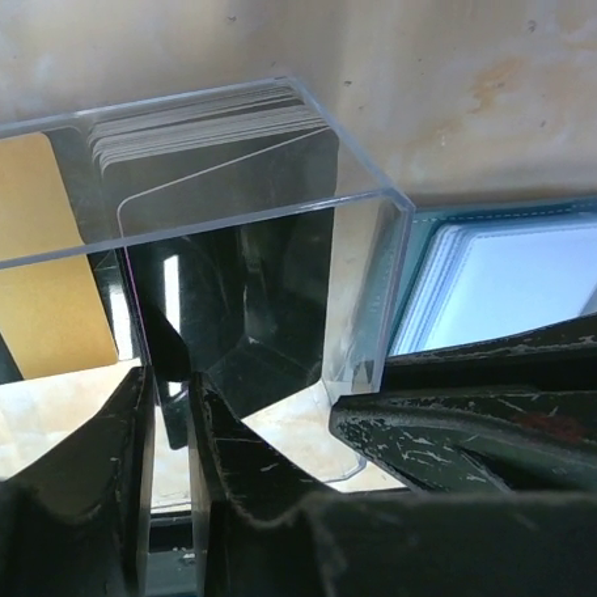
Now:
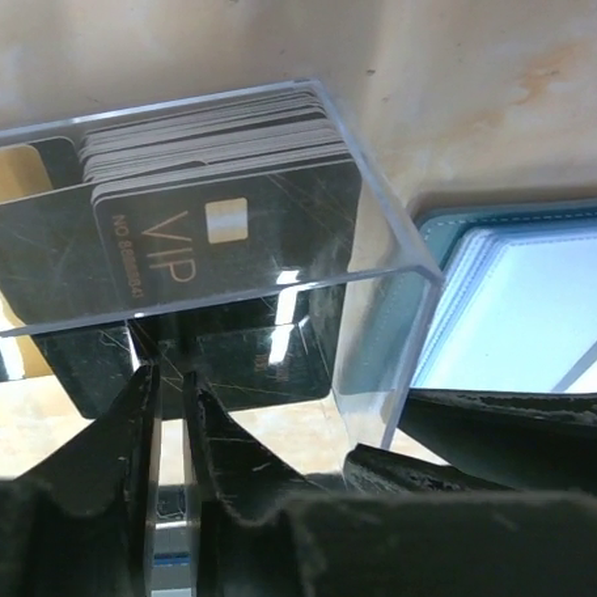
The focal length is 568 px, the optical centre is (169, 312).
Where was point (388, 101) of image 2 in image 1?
[363, 109]
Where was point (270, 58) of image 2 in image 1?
[262, 69]
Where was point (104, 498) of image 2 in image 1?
on the gripper
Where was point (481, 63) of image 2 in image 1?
[439, 76]
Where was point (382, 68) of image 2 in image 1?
[357, 80]
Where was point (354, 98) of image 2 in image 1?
[334, 106]
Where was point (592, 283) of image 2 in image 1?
[553, 278]
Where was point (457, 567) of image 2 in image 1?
on the gripper
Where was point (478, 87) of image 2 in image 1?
[438, 96]
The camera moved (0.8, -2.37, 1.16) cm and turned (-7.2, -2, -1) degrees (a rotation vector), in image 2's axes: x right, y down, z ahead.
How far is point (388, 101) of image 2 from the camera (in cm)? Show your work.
Same point in image 1: (363, 109)
Lens distortion: small
With the camera's turn undone = (363, 109) rotated by (7.2, 2, 1) degrees = (401, 25)
Parallax in y = 25 - 101 = -76 px
Pixels from centre = 25 - 312 = -287 px
Depth = (focal length * move down - pixels from centre * move ahead) / parallax = (568 * (-2.37) - (-287) * 1.16) / (-76) = (-1346.16 - (-332.92)) / (-76) = -1013.24 / (-76) = 13.3 cm
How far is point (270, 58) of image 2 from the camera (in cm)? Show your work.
Same point in image 1: (262, 69)
Lens distortion: small
With the camera's turn undone = (262, 69) rotated by (7.2, 2, 1) degrees = (295, -21)
Parallax in y = -21 - 58 = -79 px
Pixels from centre = -21 - 312 = -333 px
Depth = (focal length * move down - pixels from centre * move ahead) / parallax = (568 * (-2.37) - (-333) * 1.16) / (-79) = (-1346.16 - (-386.28)) / (-79) = -959.88 / (-79) = 12.2 cm
